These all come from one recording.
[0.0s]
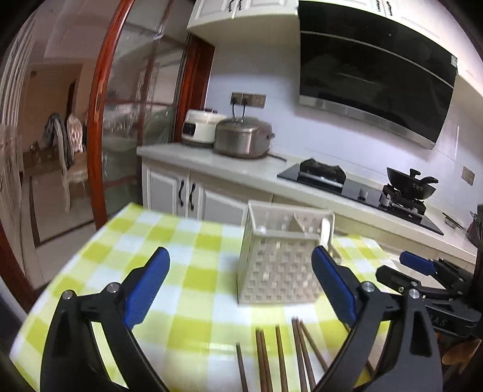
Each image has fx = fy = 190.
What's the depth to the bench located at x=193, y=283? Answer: Roughly 288 mm.
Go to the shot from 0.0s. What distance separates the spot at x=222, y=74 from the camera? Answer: Roughly 1171 mm.
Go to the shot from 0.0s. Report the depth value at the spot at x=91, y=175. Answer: Roughly 783 mm.
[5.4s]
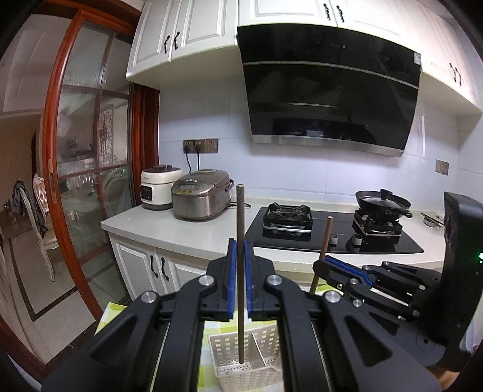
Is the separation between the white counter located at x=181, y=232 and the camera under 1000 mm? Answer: Yes.
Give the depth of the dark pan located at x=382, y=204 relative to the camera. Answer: Roughly 619 mm.
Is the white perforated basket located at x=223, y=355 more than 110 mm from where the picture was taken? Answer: Yes.
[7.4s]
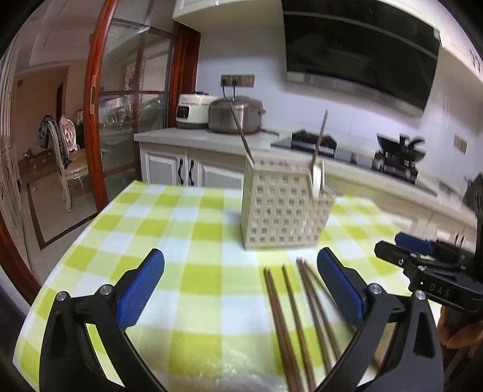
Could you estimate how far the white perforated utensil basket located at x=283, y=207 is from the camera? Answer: Roughly 275 mm.
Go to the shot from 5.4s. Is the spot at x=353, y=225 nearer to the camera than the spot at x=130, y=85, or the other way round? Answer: The spot at x=353, y=225.
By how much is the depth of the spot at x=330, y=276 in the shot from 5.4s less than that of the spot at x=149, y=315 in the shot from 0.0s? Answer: 70 mm.
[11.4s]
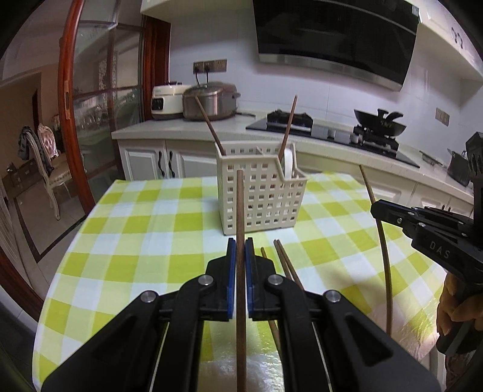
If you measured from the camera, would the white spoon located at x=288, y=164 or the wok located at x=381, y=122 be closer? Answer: The white spoon.
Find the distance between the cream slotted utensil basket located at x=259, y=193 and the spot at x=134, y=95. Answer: Roughly 1376 mm.
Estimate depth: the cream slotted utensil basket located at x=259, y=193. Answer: Roughly 293 mm.
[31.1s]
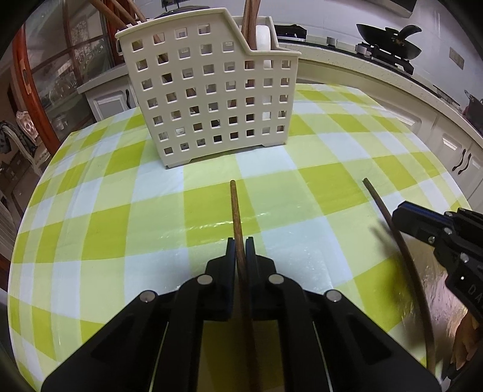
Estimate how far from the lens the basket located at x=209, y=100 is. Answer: Roughly 142 mm.
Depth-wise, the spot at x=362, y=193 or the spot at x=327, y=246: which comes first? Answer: The spot at x=327, y=246.
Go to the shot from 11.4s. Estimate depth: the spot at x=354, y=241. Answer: Roughly 318 mm.
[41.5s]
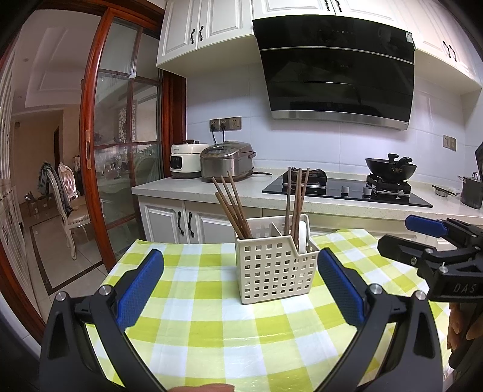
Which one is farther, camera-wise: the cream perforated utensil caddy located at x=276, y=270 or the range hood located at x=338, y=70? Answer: The range hood.
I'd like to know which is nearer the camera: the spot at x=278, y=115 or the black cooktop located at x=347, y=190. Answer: The black cooktop located at x=347, y=190.
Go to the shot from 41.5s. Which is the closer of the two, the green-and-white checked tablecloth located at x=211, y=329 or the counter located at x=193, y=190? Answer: The green-and-white checked tablecloth.
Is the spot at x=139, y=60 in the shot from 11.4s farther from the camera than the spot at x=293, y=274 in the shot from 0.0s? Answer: Yes.
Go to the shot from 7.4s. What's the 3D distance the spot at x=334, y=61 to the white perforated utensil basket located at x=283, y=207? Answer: Roughly 979 mm.
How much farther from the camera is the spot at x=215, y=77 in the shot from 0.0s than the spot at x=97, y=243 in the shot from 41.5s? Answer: 316 mm.
